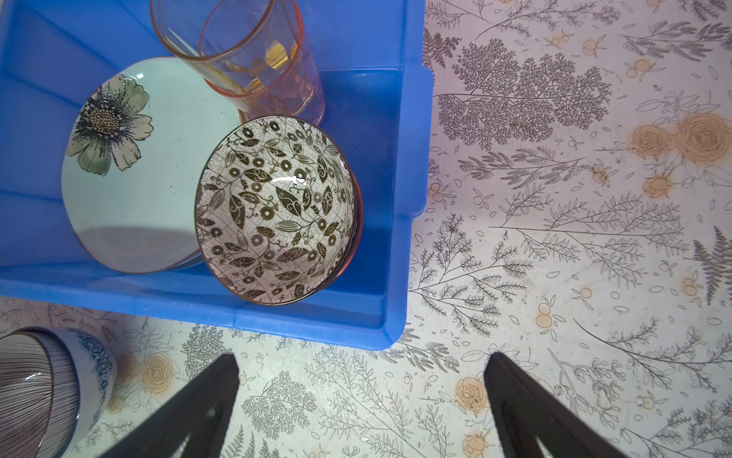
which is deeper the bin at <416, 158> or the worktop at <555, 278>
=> the worktop
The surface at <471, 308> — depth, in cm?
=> approximately 23.6 centimetres
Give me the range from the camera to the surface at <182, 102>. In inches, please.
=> approximately 10.4 inches
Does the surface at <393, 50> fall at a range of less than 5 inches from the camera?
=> no
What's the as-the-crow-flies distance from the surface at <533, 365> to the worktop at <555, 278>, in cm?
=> approximately 7.4 centimetres
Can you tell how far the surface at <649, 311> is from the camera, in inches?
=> approximately 8.5 inches
